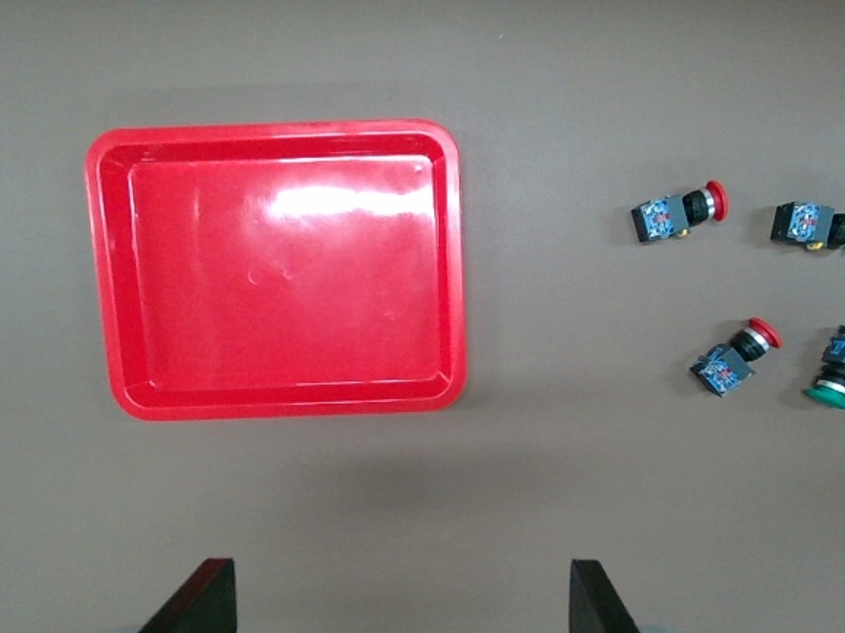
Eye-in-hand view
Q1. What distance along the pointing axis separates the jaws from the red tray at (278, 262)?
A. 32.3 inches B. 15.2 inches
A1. B

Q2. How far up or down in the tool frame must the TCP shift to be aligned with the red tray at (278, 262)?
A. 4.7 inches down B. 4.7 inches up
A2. B

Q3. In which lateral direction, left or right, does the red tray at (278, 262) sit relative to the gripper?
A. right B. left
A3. B

